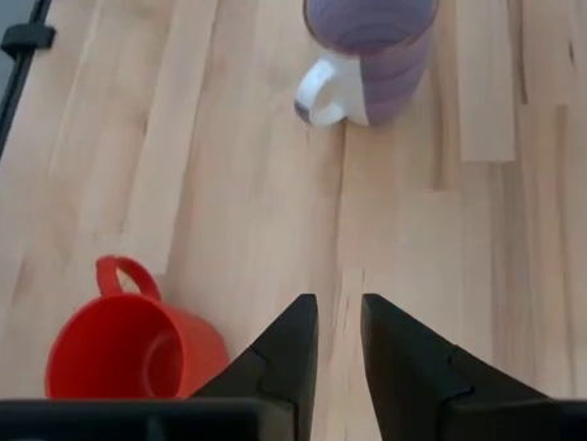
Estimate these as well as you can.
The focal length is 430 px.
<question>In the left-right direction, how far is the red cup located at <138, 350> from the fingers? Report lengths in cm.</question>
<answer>left by 13.3 cm</answer>
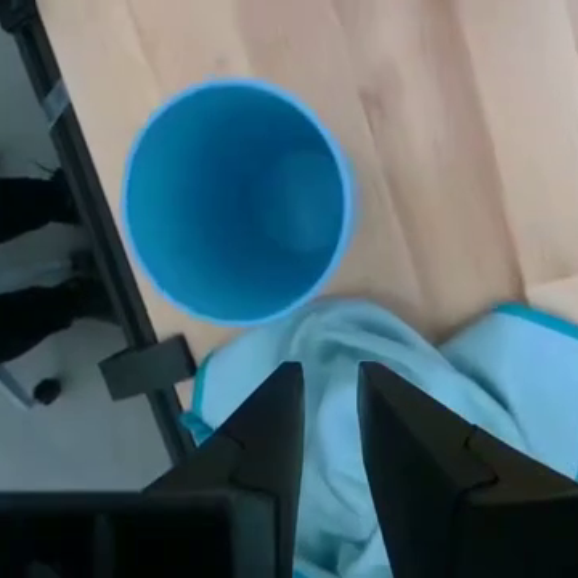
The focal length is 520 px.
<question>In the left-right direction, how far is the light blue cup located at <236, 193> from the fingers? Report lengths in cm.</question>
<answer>left by 3.5 cm</answer>
